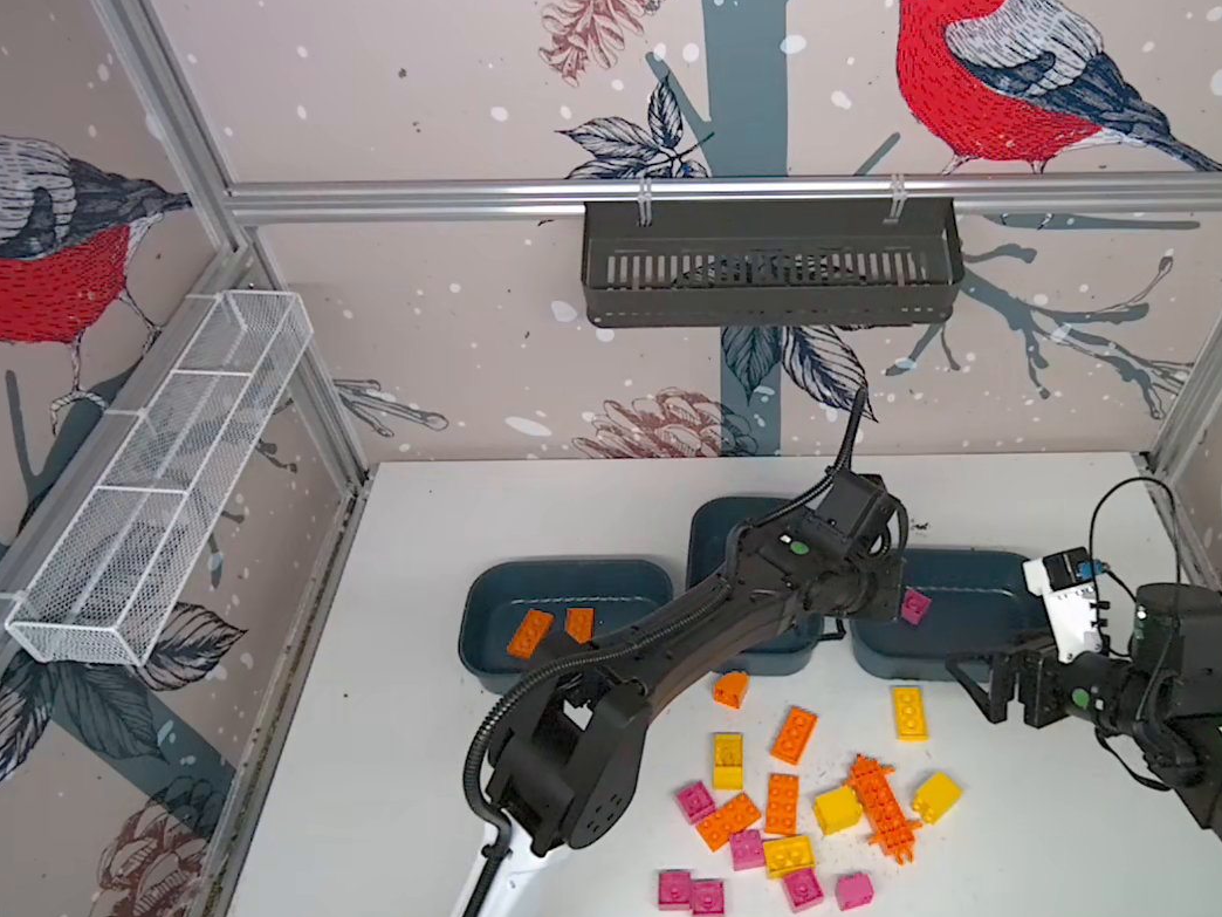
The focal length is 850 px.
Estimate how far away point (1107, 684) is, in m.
0.69
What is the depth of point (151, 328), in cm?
87.7
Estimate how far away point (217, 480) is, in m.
0.81
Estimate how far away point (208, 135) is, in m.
0.91
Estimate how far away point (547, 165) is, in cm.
95.5
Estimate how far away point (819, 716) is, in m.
0.98
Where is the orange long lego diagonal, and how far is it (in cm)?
(739, 813), 89.7 cm
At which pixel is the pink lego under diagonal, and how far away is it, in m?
(747, 844), 0.872 m
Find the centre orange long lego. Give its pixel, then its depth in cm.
(782, 786), 92.2 cm
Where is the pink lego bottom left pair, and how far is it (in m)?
(709, 897), 0.849 m
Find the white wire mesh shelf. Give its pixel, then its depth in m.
(102, 592), 0.713 m
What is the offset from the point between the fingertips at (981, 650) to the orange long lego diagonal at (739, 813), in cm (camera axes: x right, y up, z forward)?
-23.1, -18.2, 8.0
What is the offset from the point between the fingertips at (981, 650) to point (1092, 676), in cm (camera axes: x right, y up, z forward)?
5.4, -0.6, -11.8
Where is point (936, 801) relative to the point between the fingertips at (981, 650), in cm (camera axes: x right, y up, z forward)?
-2.1, -17.1, 8.4
